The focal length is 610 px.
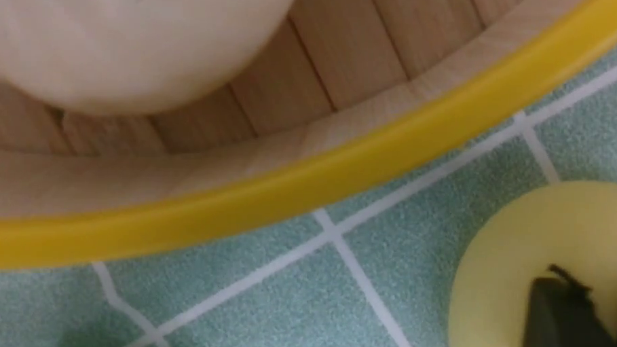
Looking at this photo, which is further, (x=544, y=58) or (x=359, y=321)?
(x=359, y=321)

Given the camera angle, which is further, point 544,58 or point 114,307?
point 114,307

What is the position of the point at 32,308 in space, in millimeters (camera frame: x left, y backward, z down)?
(62, -143, 30)

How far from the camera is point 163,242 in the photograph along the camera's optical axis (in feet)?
0.223

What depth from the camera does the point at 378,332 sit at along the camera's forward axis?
0.141 meters

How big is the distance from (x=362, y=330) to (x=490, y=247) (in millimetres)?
39

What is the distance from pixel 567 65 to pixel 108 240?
0.173ft

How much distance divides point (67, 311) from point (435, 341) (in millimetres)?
84

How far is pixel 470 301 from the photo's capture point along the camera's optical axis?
0.391 ft

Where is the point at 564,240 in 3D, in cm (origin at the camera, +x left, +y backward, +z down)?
(-4.7, -10.9, 1.2)

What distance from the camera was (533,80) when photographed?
0.065 meters

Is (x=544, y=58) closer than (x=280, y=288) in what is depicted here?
Yes

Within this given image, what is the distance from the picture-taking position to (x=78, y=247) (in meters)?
0.068

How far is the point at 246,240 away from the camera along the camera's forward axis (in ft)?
0.447

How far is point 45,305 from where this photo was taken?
0.468ft

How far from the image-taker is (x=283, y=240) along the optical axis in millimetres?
137

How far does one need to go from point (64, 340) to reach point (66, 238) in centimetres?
8.8

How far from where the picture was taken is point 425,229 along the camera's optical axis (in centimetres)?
13.4

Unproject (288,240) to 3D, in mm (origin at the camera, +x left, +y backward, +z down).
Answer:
(4, -137, 15)

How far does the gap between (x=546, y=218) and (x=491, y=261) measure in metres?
0.013
